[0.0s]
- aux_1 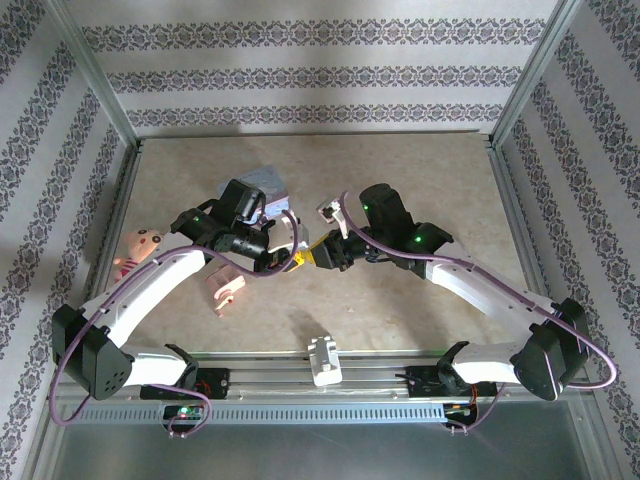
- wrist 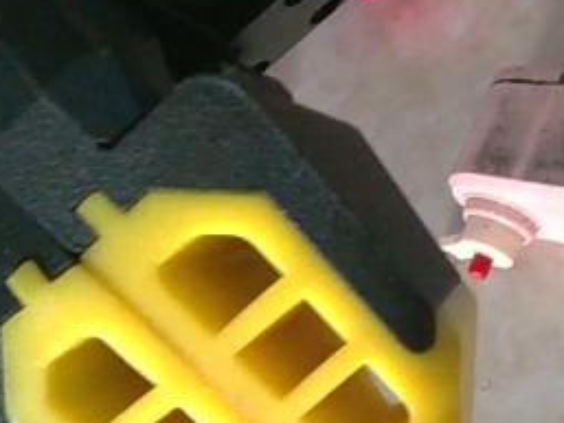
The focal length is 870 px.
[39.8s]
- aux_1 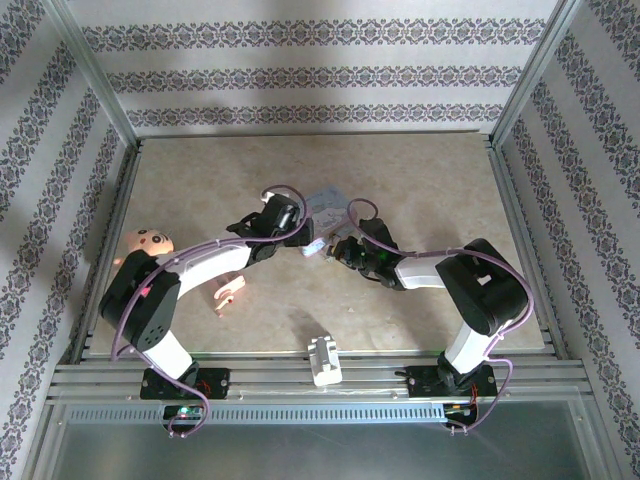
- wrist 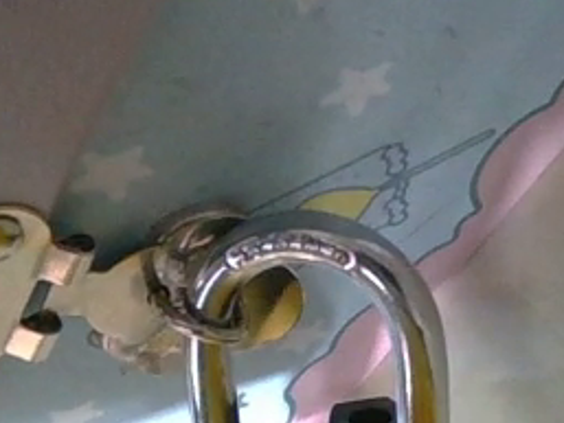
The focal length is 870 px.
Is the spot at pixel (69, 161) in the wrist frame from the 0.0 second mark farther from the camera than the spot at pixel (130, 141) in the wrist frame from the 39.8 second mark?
Yes.
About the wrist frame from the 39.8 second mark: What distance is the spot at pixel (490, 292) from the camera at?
4.4 inches.
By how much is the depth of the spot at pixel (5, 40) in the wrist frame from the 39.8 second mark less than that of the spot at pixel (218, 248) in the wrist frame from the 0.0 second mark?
1.6 inches.
